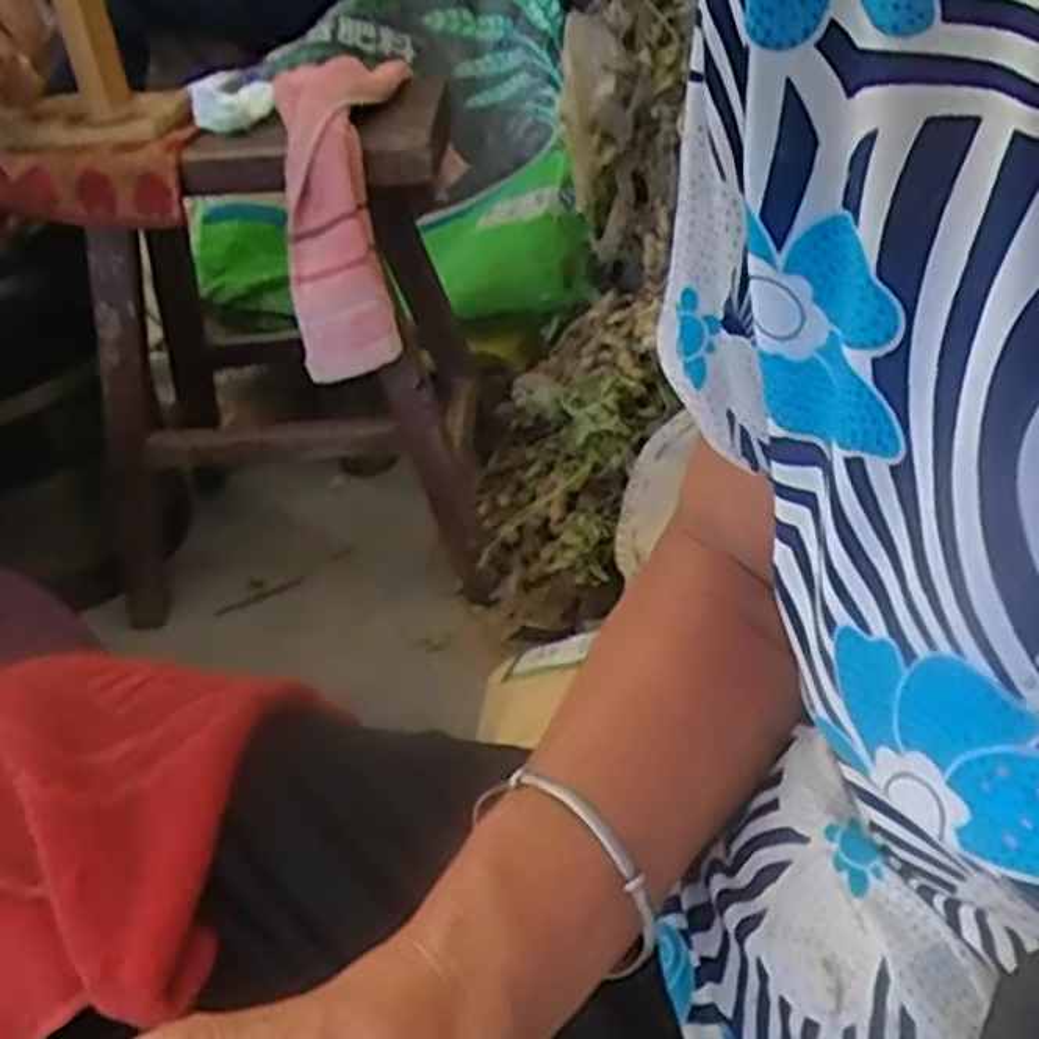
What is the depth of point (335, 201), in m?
0.772
